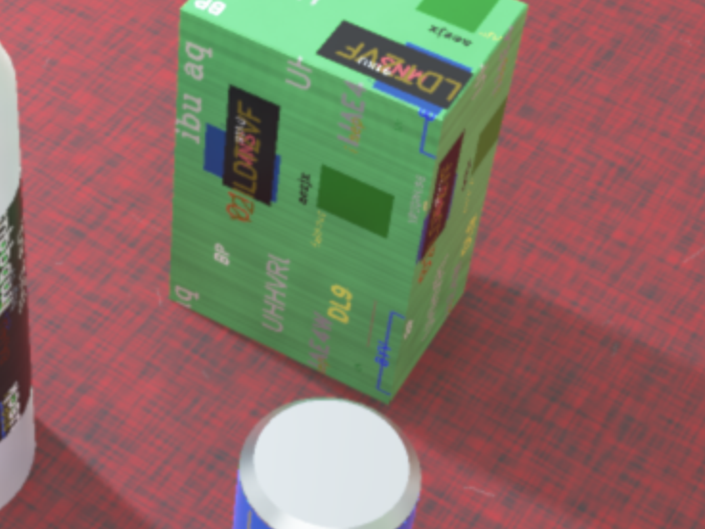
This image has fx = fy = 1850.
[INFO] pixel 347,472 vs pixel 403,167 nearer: pixel 347,472
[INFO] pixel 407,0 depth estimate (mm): 640
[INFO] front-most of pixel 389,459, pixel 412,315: pixel 389,459
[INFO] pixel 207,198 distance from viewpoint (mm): 688
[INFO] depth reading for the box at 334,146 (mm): 636
